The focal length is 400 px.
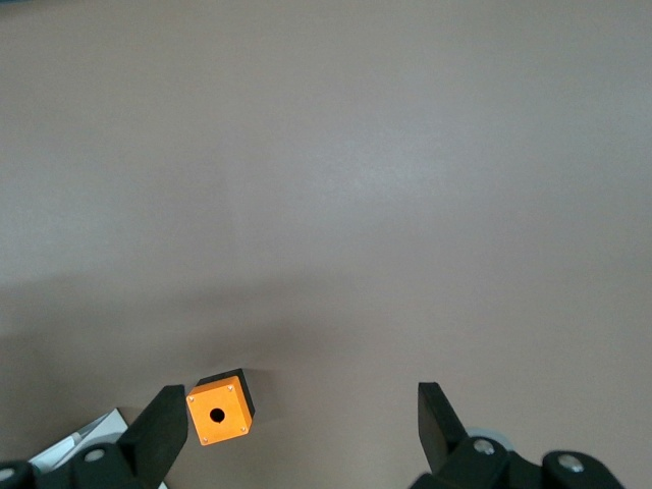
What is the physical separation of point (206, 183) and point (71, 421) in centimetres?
44.3

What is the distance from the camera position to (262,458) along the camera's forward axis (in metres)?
0.639

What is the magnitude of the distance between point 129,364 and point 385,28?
655mm

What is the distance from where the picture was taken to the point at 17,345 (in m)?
0.621

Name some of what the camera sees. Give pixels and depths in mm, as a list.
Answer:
- orange cube (218, 411): 575 mm
- brown table (388, 182): 606 mm

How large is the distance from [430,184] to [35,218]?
2.015ft

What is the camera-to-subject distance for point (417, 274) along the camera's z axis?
617 mm

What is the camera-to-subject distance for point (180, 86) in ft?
1.943

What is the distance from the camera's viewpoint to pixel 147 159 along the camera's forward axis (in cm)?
60.1

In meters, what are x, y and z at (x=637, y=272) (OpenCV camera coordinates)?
(0.489, 0.042, 0.618)

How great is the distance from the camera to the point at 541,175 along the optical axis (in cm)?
60.6

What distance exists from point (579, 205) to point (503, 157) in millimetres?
142

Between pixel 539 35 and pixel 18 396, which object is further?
pixel 18 396

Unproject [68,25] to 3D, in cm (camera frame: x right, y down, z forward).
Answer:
(-38.8, -33.0, 58.5)

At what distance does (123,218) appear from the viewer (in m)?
0.607

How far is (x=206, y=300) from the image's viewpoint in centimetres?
61.8
